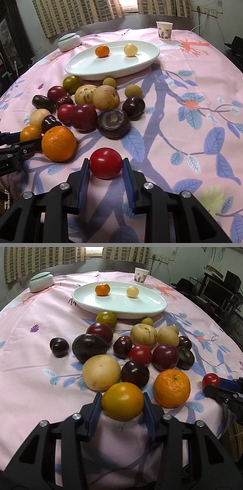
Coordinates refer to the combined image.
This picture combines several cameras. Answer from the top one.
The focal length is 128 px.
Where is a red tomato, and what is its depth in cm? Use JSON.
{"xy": [106, 166], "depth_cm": 10.4}
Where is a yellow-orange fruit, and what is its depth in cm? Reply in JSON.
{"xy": [30, 133], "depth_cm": 16.8}
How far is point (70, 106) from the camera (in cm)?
19.5
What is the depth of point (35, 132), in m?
0.174
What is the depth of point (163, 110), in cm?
17.4
